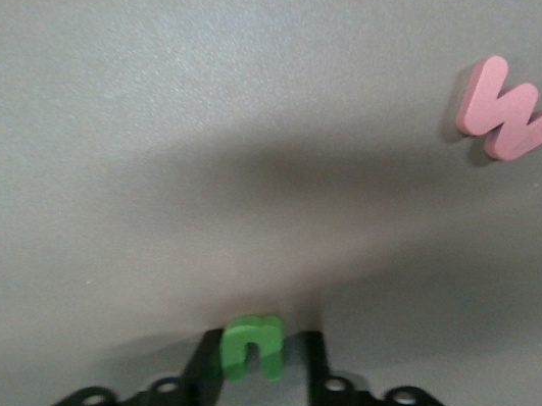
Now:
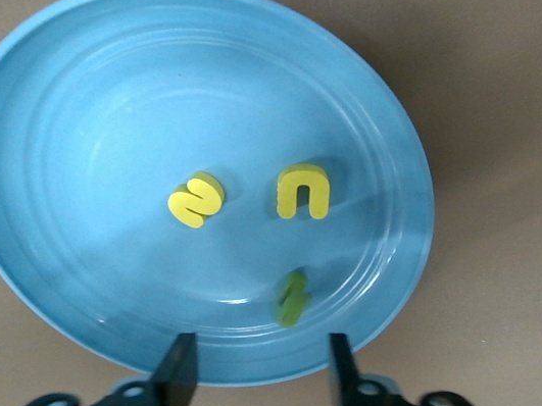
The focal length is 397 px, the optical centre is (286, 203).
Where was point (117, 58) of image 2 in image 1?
out of view
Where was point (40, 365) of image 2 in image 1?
out of view
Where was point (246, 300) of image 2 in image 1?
out of view
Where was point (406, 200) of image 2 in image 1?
out of view
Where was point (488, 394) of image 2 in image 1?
out of view
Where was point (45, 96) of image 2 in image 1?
out of view
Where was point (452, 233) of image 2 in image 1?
out of view
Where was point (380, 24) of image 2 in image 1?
out of view
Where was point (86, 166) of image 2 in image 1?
out of view
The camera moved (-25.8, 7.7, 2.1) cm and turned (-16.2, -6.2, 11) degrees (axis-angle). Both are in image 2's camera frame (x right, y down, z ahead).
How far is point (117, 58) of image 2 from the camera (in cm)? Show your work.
Same point in image 1: out of view, so can't triangulate
Depth by eye ≈ 15.0 cm
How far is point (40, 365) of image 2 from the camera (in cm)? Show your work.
Same point in image 1: out of view, so can't triangulate
Depth by eye ≈ 25.2 cm
